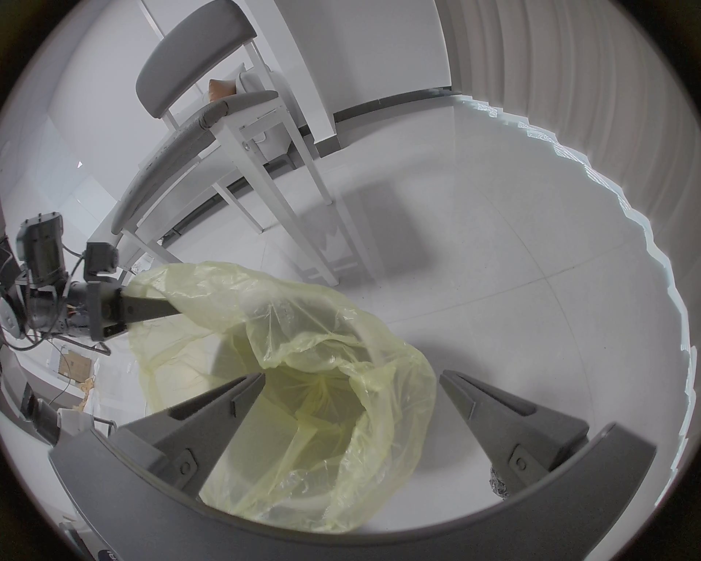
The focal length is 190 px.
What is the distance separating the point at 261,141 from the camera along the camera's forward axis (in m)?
0.819

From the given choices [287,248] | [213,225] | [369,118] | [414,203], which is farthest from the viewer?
[369,118]

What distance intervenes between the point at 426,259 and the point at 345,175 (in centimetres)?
58.3

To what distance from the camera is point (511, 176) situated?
49.4 centimetres

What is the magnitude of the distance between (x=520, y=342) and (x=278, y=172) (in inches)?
56.57

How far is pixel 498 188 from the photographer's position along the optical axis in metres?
0.487

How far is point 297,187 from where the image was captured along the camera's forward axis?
0.884 meters

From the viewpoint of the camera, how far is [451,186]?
0.553 meters

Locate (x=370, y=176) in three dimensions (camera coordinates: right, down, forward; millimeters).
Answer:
(83, -431, 722)

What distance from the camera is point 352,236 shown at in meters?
0.572

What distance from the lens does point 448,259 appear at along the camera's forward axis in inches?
16.91

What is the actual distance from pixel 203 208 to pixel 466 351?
1971 millimetres

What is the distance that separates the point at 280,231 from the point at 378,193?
16.00 inches

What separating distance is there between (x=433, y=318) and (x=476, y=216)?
332mm

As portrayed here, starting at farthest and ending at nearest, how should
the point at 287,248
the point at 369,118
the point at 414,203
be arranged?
the point at 369,118
the point at 287,248
the point at 414,203

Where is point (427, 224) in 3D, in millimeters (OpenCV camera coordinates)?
(221, -163, 504)

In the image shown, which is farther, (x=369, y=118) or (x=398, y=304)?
(x=369, y=118)

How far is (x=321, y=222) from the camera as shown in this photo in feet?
2.172

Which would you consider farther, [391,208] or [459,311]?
[391,208]

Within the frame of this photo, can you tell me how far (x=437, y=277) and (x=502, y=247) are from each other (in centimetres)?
19.7

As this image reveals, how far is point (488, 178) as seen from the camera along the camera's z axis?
523 millimetres

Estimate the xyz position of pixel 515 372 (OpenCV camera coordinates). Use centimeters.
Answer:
(31.3, 17.2, 26.6)

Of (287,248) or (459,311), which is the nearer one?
(459,311)
